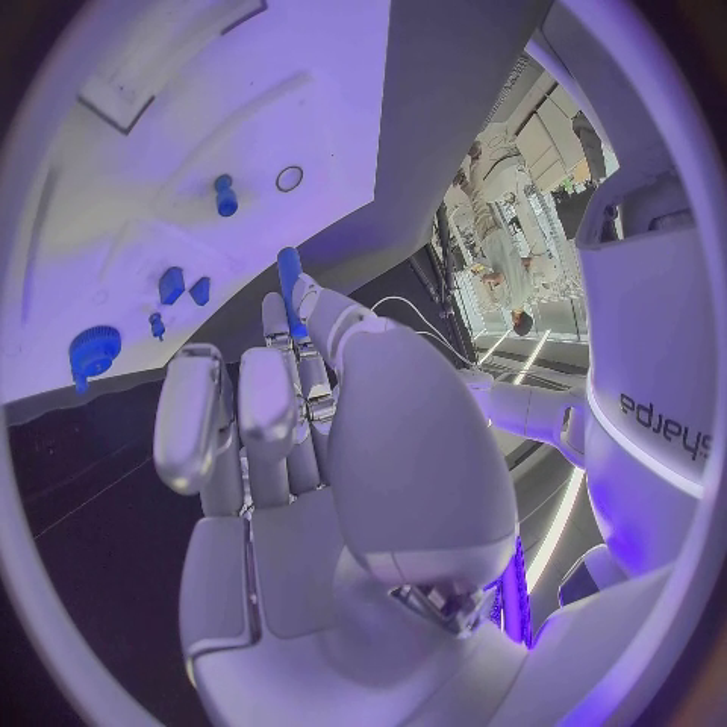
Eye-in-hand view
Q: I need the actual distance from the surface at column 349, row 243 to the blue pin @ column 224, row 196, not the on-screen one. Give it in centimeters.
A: I'd say 25.0 cm.
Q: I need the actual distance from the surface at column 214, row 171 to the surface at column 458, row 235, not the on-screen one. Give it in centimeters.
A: I'd say 321.5 cm.
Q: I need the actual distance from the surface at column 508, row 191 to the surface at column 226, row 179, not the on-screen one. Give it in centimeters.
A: I'd say 294.2 cm.
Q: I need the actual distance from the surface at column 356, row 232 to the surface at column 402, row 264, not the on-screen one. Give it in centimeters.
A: I'd say 41.0 cm.
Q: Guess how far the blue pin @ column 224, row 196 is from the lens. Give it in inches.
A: 3.7 in from the camera.
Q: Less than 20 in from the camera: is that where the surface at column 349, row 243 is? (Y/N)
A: Y
